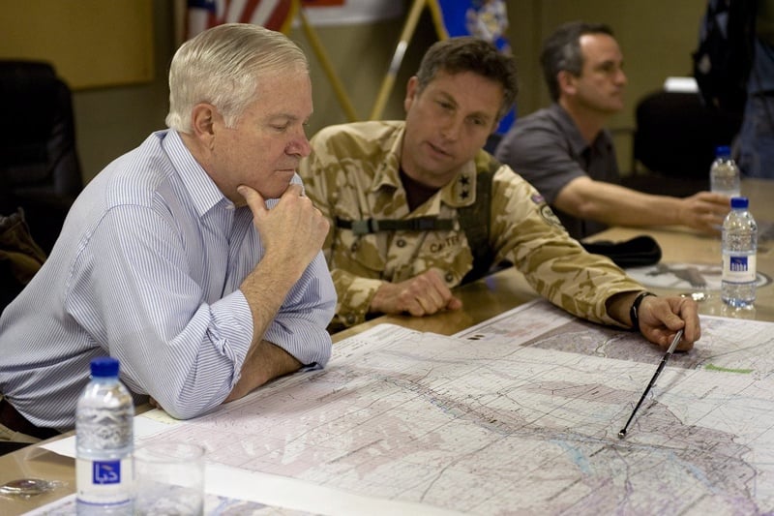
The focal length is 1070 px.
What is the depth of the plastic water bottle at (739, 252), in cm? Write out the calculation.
Opposite edges: (740, 196), (738, 308)
Real size ≈ 24.0 cm
Apparent size = sqrt((740 - 738)^2 + (308 - 196)^2) = 112 px
Depth = focal length * real size / apparent size = 1070 * 24.0 / 112 = 229.3 cm
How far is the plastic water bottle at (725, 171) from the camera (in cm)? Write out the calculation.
Opposite edges: (727, 145), (729, 197)
Real size ≈ 15.6 cm
Apparent size = sqrt((729 - 727)^2 + (197 - 145)^2) = 52 px
Depth = focal length * real size / apparent size = 1070 * 15.6 / 52 = 321.0 cm
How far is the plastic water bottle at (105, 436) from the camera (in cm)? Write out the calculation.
Opposite edges: (105, 357), (104, 515)
Real size ≈ 17.0 cm
Apparent size = sqrt((105 - 104)^2 + (515 - 357)^2) = 158 px
Depth = focal length * real size / apparent size = 1070 * 17.0 / 158 = 115.1 cm
